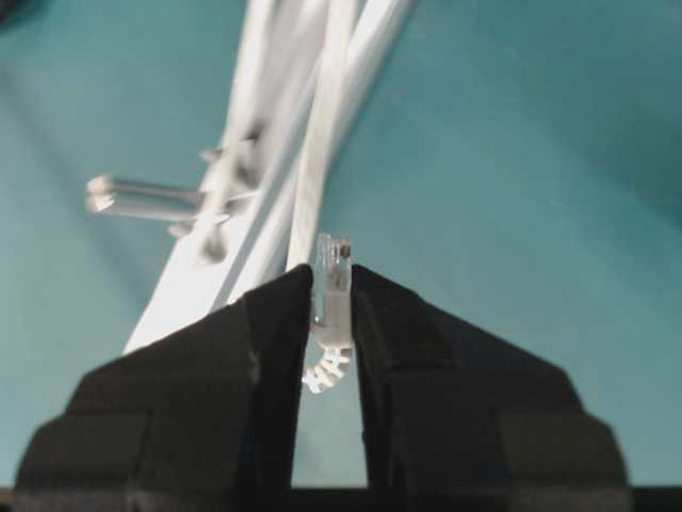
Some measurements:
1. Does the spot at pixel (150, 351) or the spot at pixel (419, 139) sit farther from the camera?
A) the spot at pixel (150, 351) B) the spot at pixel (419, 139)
B
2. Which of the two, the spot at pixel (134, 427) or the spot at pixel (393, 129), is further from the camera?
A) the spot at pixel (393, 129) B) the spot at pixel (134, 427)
A
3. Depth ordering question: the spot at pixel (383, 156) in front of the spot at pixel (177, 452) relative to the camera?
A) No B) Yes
A
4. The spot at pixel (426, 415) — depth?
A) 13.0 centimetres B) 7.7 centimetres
B
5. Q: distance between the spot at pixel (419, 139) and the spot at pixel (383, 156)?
1.6 centimetres.
